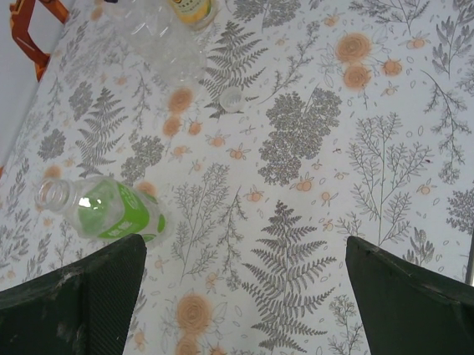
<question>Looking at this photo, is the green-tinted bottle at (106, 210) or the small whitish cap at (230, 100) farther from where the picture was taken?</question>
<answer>It would be the small whitish cap.</answer>
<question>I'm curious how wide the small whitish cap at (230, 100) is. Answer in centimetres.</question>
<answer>3.2 centimetres</answer>
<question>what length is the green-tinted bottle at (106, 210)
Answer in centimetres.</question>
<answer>13.9 centimetres, roughly.</answer>
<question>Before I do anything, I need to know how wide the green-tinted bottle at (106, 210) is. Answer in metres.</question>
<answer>The green-tinted bottle at (106, 210): about 0.063 metres.</answer>
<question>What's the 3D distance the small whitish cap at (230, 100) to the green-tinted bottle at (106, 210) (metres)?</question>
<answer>roughly 0.213 metres</answer>
